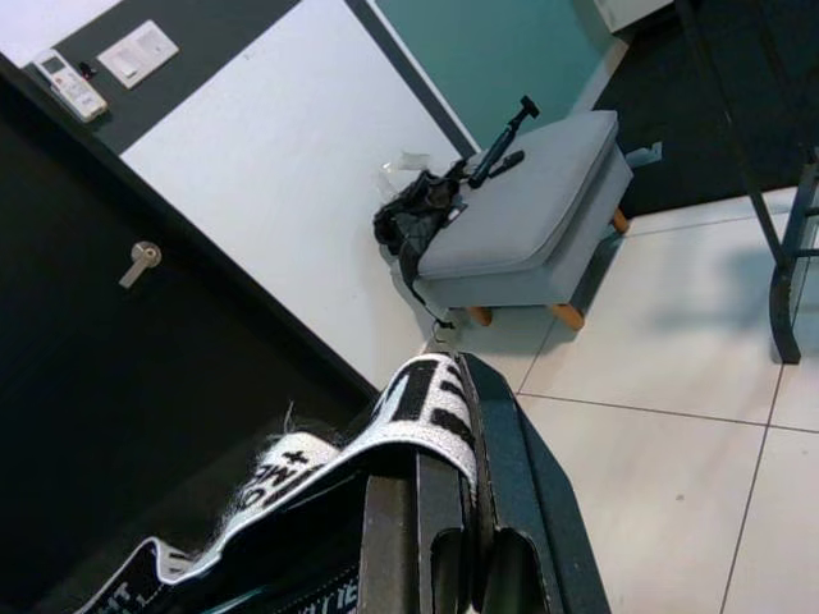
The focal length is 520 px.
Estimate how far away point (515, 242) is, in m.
1.057
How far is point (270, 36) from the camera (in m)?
1.210
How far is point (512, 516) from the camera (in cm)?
6.8
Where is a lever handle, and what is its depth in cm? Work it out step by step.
Position in the image: (140, 260)
Endpoints: (135, 281), (151, 242)
Span in the image = √((151 − 135)² + (281 − 242)²) = 42 px
True span ≈ 9.6 cm
Depth = focal length × true span ÷ span in the image = 520 × 9.6 ÷ 42 = 118.9 cm
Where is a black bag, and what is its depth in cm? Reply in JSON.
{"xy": [417, 211], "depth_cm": 129.2}
